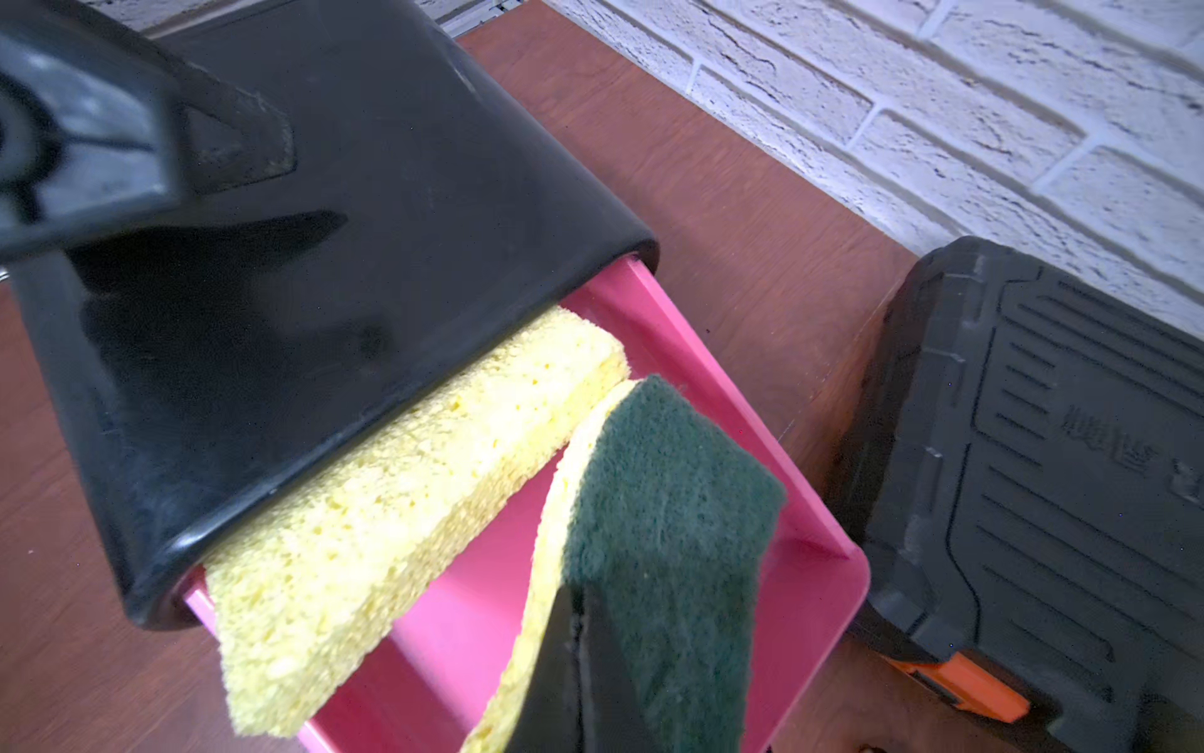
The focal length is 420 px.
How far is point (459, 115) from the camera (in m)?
0.168
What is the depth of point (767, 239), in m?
0.393
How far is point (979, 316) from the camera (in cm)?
27.2
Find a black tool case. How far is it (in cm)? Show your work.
Pixel: (1018, 495)
Endpoints: (1016, 251), (1016, 689)
Size in pixels = 689 - 251 = 438 px
Actual size: about 26.0 cm
Distance from the camera = focal length * actual size / size in pixels = 420 * 26.0 / 438 = 24.9 cm
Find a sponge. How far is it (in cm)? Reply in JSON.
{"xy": [315, 576], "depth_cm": 10.7}
